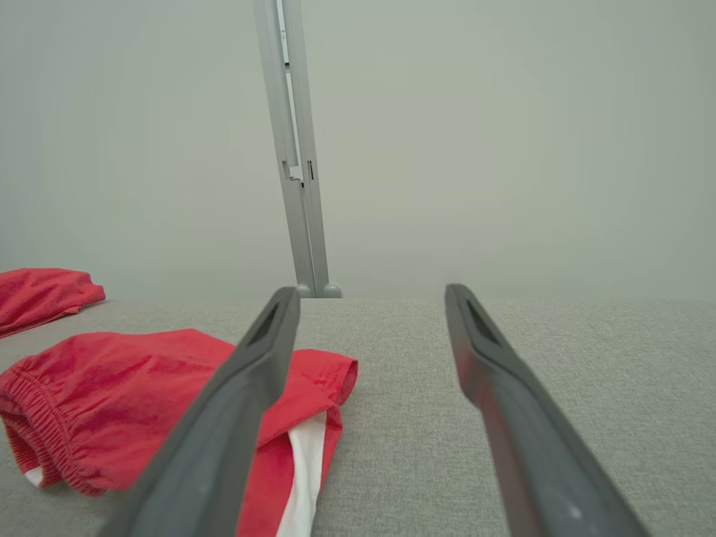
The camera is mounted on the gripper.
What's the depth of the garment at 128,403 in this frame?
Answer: Roughly 8.3 inches from the viewpoint.
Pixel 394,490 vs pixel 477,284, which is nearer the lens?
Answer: Pixel 394,490, it seems.
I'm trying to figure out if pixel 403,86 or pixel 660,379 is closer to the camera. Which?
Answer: Pixel 660,379 is closest.
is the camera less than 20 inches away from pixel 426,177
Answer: Nope
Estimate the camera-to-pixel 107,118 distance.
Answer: Roughly 28.4 inches.
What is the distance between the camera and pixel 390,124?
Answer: Looks like 25.8 inches.
